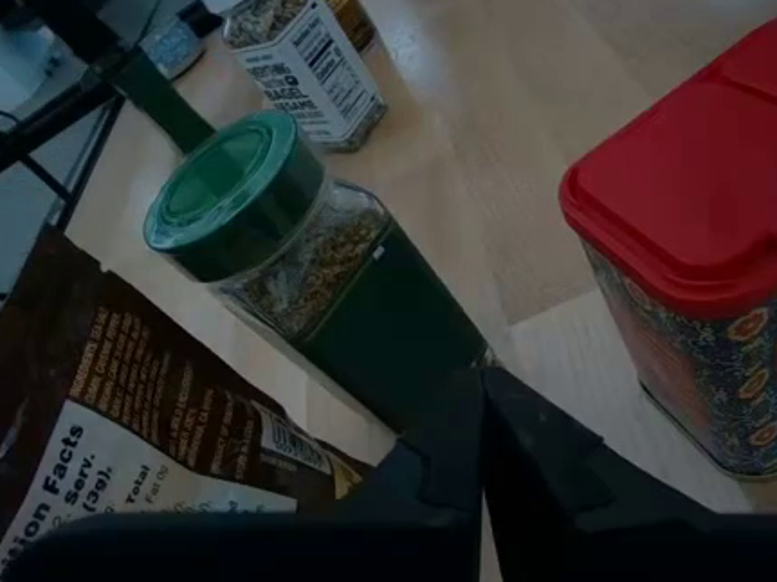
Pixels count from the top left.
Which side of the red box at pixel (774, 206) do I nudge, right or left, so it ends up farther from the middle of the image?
Left
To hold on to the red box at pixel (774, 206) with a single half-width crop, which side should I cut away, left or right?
Left
